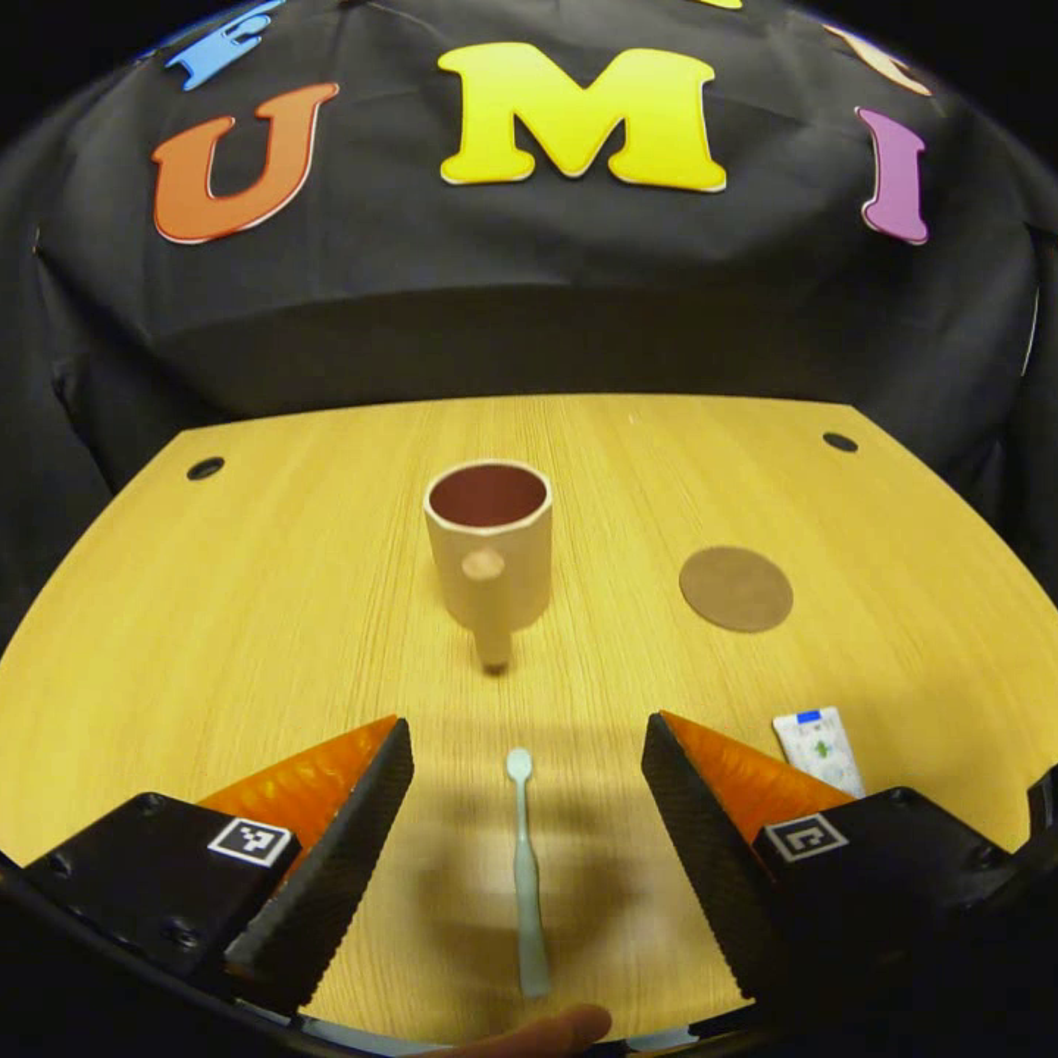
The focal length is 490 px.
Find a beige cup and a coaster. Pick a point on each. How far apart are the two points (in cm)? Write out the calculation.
Beige cup: pixel (487, 497), depth ≈ 30.1 cm
Coaster: pixel (735, 589), depth ≈ 31.5 cm
Gap across the image ≈ 18.3 cm
Depth gap = 31.5 − 30.1 = 1.4 cm
Distance = √(gap across the image² + depth gap²) = √(18.3² + 1.4²) = 18.4 cm
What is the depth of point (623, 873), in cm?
17.4
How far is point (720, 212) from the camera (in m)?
0.389
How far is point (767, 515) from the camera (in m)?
0.387
